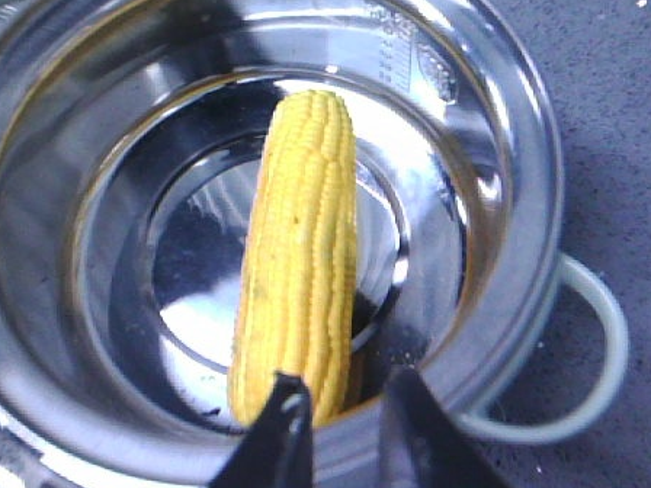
Q: What's the distance from my viewpoint to the yellow corn located at (295, 249), in centimeters? Digits only.
A: 27.7
Q: Tell me the distance from the viewpoint to the pot located at (515, 103). (in centimeters) Digits only.
A: 26.4
Q: From the camera's point of view, is pixel (375, 218) or pixel (497, 330) farther away?
A: pixel (375, 218)
Q: Is pixel (362, 299) at a shallower depth than pixel (544, 13)?
A: Yep.
Q: What's the distance from my viewpoint to pixel (90, 375), in centimeters? Digits only.
A: 29.8
Q: i need the depth for pixel (90, 60)
(in centimeters) Digits only.
A: 31.4
